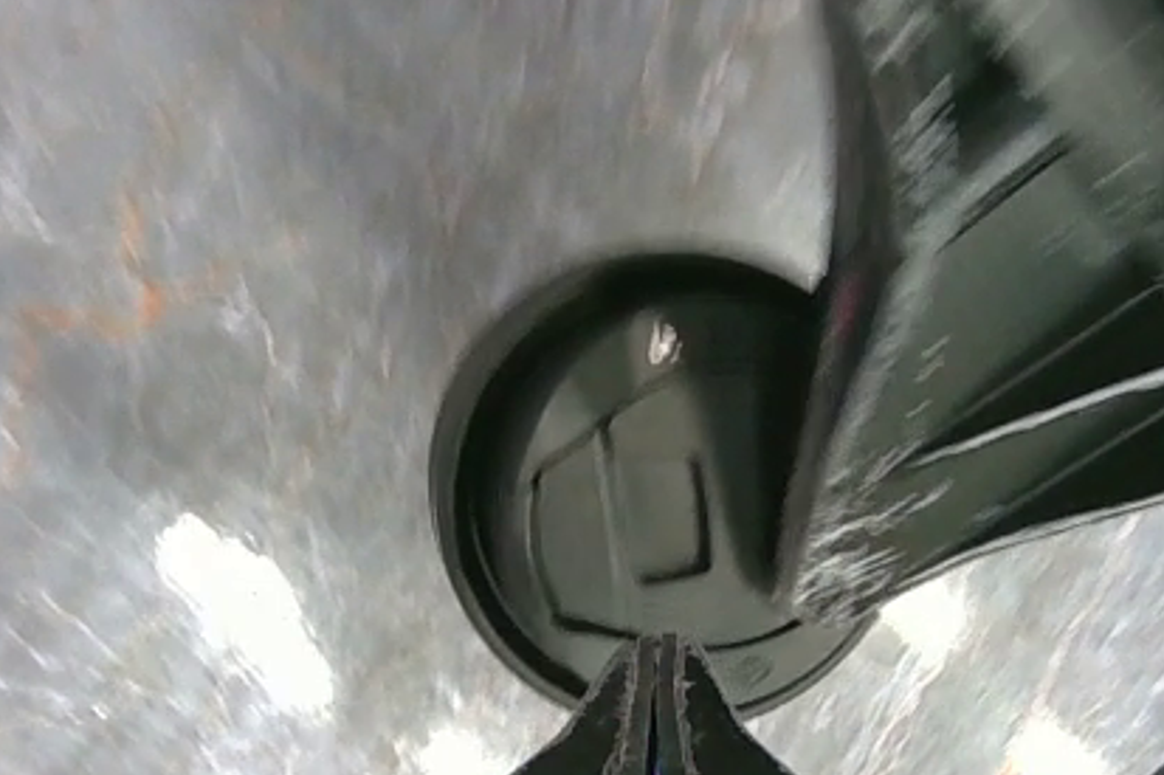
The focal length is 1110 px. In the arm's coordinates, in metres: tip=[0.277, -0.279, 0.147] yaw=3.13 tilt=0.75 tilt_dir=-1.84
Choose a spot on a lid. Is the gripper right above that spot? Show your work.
Lid: pixel (610, 511)
Going straight down, the gripper lands at: (606, 606)
Error right in the image ≈ 0.001 m
Error up in the image ≈ 0.016 m
Image right, in the arm's axes = (cos(yaw), sin(yaw)) = (cos(3.13), sin(3.13)) = (-1.000, 0.012)
Image up, in the arm's axes = (-sin(yaw), cos(yaw)) = (-0.012, -1.000)
Move = error right × image right + error up × image up = 0.001 × (-1.000, 0.012) + 0.016 × (-0.012, -1.000) = (-0.001, -0.016) m
New position = tip + move = (0.277, -0.279) + (-0.001, -0.016) = (0.276, -0.295) m
Length of the move = √((-0.001)² + (-0.016)²) = 0.016 m
Lined up (within 0.02 m)? 0.016 < 0.02, so yes
